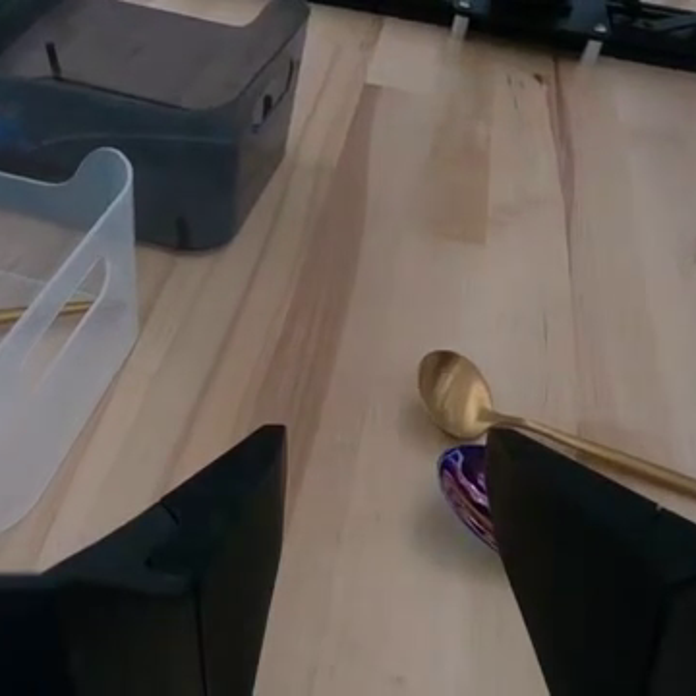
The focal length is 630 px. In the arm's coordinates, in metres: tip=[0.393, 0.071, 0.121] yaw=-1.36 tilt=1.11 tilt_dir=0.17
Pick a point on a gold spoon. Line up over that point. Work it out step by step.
Gold spoon: pixel (455, 389)
Spot straight below the gripper: (341, 681)
Offset right in the picture ≈ 0.045 m
Offset up in the picture ≈ 0.105 m
Picture right, in the arm's axes = (cos(yaw), sin(yaw)) = (cos(-1.36), sin(-1.36)) = (0.209, -0.978)
Picture up, in the arm's axes = (-sin(yaw), cos(yaw)) = (0.978, 0.209)
Move = offset right × picture right + offset up × picture up = 0.045 × (0.209, -0.978) + 0.105 × (0.978, 0.209) = (0.112, -0.022) m
New position = tip + move = (0.393, 0.071) + (0.112, -0.022) = (0.505, 0.049) m
Distance to move = √(0.112² + (-0.022)²) = 0.114 m
Already lined up (within 0.02 m)? 0.114 ≥ 0.02, so no
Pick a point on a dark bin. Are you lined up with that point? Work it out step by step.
Dark bin: pixel (86, 103)
Spot straight below the gripper: (341, 681)
Offset right in the picture ≈ -0.117 m
Offset up in the picture ≈ 0.200 m
Picture right, in the arm's axes = (cos(yaw), sin(yaw)) = (cos(-1.36), sin(-1.36)) = (0.209, -0.978)
Picture up, in the arm's axes = (-sin(yaw), cos(yaw)) = (0.978, 0.209)
Move = offset right × picture right + offset up × picture up = -0.117 × (0.209, -0.978) + 0.200 × (0.978, 0.209) = (0.171, 0.156) m
New position = tip + move = (0.393, 0.071) + (0.171, 0.156) = (0.564, 0.227) m
Distance to move = √(0.171² + 0.156²) = 0.231 m
Lined up (within 0.02 m)? 0.231 ≥ 0.02, so no
